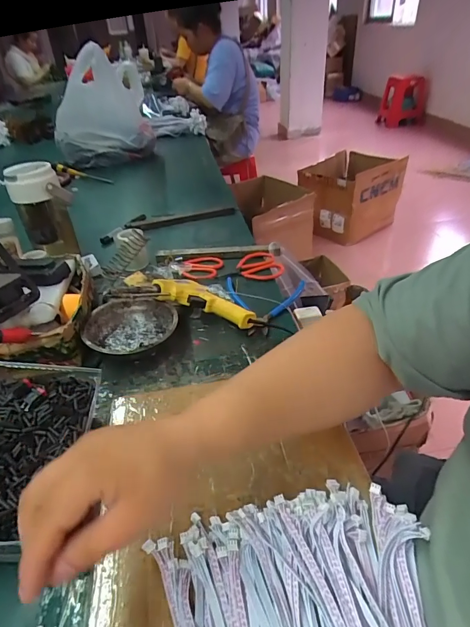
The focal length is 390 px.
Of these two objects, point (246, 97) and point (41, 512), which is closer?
point (41, 512)

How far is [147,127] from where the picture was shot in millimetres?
1245

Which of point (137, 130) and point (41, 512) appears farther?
point (137, 130)

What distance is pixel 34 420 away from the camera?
0.386 metres

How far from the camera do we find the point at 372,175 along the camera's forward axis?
197.3 cm

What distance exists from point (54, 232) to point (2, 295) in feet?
0.866

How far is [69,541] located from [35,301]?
0.335 metres

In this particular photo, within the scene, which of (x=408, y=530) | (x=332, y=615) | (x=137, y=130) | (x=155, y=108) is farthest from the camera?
(x=155, y=108)

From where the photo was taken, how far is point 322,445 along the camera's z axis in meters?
0.408

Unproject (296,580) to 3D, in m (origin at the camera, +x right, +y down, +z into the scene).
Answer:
(0.047, 0.205, 0.297)

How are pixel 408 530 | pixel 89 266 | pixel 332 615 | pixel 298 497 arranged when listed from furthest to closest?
1. pixel 89 266
2. pixel 298 497
3. pixel 408 530
4. pixel 332 615

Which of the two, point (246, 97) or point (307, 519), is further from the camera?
point (246, 97)

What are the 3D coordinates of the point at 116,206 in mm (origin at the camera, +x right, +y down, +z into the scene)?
(-355, -321, 1164)

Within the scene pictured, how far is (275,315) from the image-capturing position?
57.7 cm

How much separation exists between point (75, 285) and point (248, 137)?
1.630 metres

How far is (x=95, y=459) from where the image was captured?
0.238 metres

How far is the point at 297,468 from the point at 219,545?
4.32 inches

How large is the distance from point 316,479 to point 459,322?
0.670 feet

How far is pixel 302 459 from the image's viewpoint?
403mm

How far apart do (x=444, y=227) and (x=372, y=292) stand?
2372mm

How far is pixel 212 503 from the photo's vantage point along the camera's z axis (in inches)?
14.57

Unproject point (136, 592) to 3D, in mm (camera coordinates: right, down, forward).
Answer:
(-80, 227, 315)

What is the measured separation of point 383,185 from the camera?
80.35 inches
